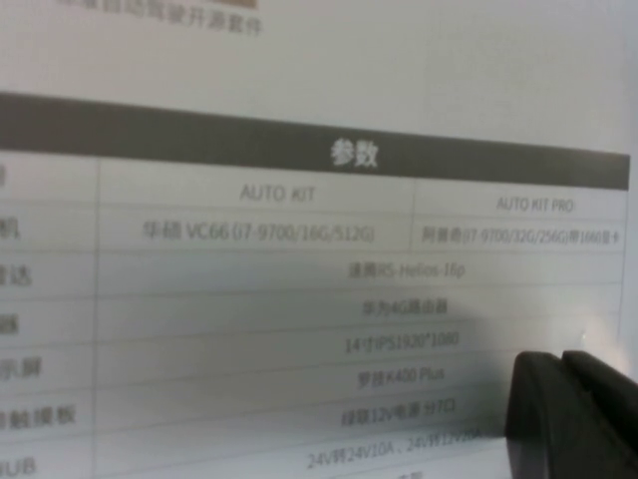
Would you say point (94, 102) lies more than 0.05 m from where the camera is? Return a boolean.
true
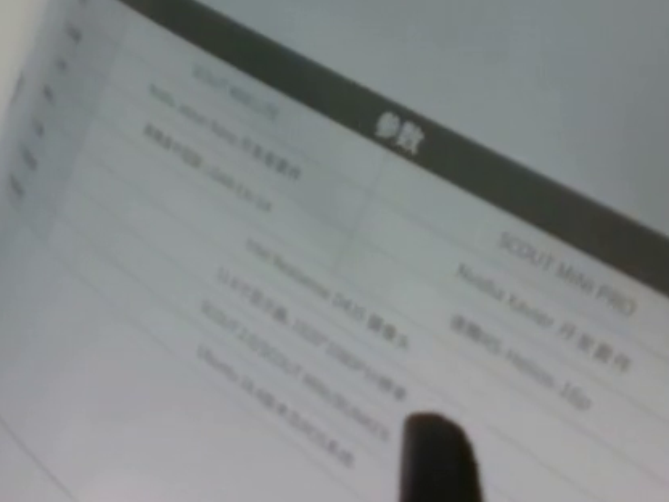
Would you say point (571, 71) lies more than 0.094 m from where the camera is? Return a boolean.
true
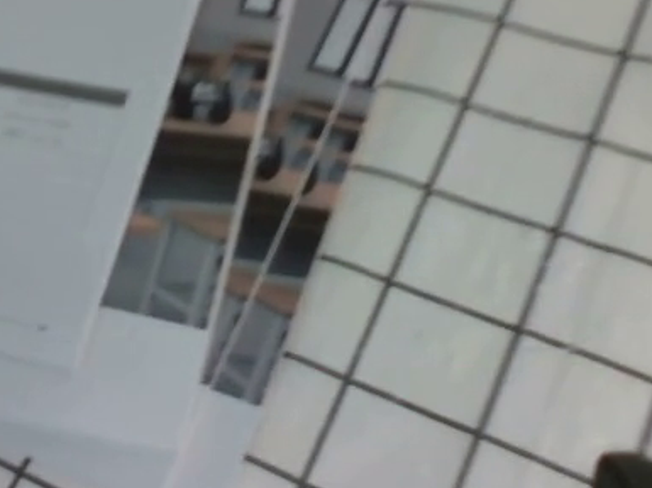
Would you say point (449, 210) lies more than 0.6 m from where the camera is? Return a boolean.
false
